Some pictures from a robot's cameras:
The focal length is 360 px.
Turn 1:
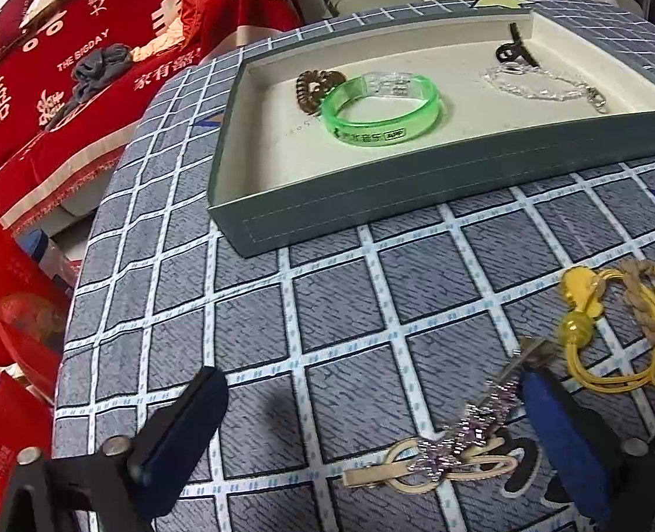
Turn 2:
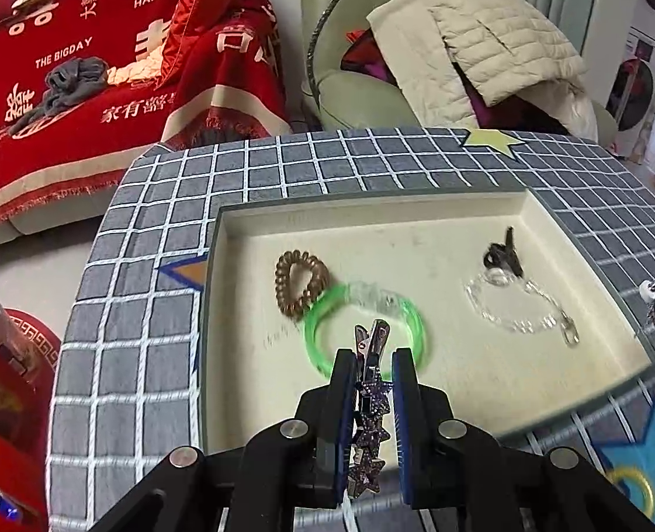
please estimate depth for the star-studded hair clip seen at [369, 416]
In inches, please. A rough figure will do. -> Roughly 4 inches.
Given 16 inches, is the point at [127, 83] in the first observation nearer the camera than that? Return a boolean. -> false
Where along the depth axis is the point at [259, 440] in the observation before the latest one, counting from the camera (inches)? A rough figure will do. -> Around 5 inches.
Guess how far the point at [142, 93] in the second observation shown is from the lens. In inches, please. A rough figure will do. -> Looks like 35 inches.
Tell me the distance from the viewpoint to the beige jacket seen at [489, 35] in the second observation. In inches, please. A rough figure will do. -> It's 23 inches away.
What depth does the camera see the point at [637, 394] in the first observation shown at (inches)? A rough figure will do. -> 3 inches.
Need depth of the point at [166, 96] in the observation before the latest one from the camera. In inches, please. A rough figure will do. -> Estimated at 15 inches.
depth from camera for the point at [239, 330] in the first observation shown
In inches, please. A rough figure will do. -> Somewhere near 6 inches.
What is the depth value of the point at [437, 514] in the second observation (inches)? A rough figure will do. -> 6 inches, roughly.
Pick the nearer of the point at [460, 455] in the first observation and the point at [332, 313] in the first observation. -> It looks like the point at [460, 455] in the first observation is nearer.
